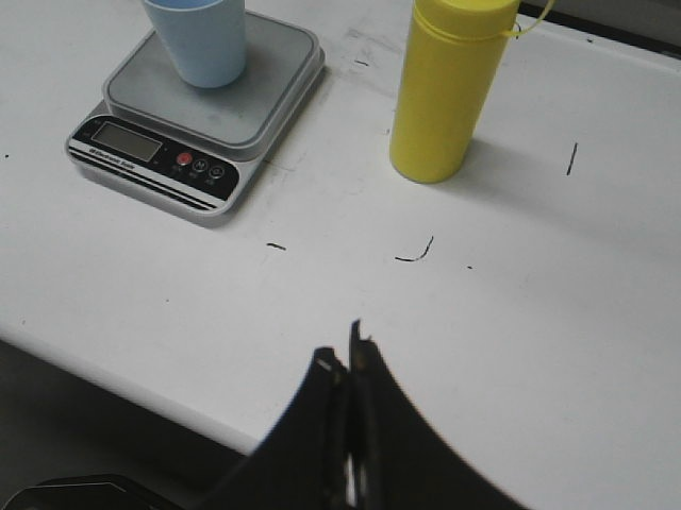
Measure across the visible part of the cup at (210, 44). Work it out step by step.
Actual size ~ 6.0 cm
Opposite edges: (163, 44), (245, 44)
Size in the image = 245 - 163 = 82 px
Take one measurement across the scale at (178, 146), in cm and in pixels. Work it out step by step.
Actual size ~ 14.8 cm
Opposite edges: (127, 57), (269, 150)
Size in the image = sqrt((269 - 127)**2 + (150 - 57)**2) = 170 px
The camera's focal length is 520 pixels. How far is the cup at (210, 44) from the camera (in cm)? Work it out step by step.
Depth = focal length * actual size / size in the image = 520 * 6.0 / 82 = 38.0 cm
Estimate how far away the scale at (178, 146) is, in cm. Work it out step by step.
Depth = focal length * actual size / size in the image = 520 * 14.8 / 170 = 45.3 cm
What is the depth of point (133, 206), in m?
0.414
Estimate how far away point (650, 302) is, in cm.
38.7
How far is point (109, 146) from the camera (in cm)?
41.7
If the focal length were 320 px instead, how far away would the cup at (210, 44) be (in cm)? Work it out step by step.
Depth = focal length * actual size / size in the image = 320 * 6.0 / 82 = 23.4 cm
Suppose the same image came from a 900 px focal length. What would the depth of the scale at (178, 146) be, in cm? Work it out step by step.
Depth = focal length * actual size / size in the image = 900 * 14.8 / 170 = 78.4 cm
